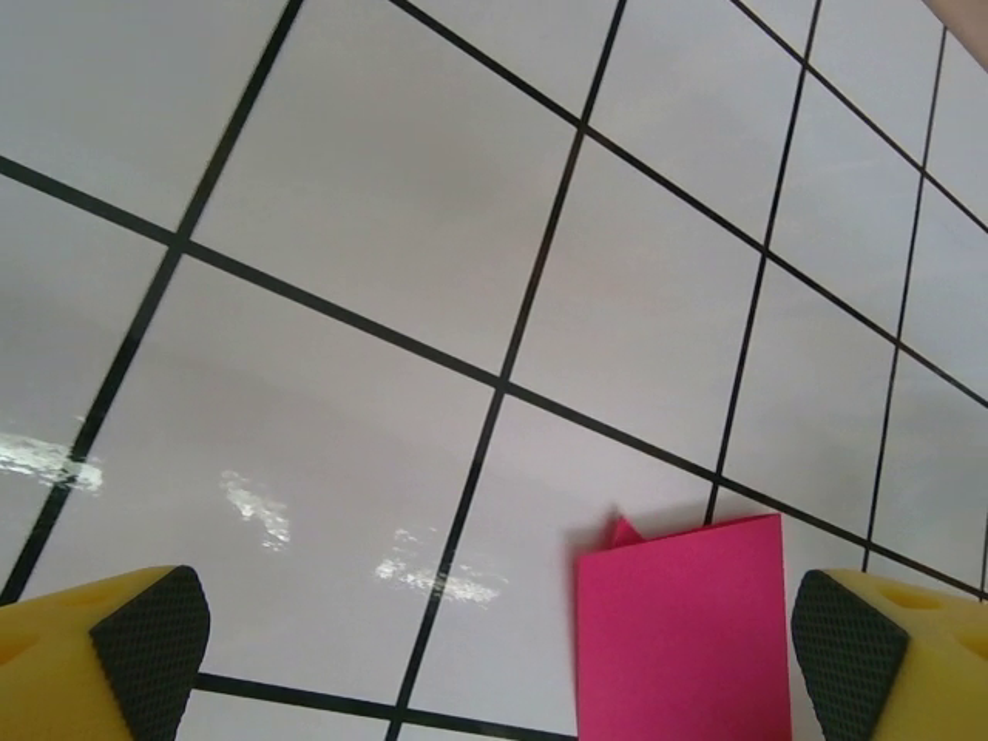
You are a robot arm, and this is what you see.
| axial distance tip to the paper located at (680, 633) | 81 mm. |
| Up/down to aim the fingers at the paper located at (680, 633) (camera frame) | Down. |
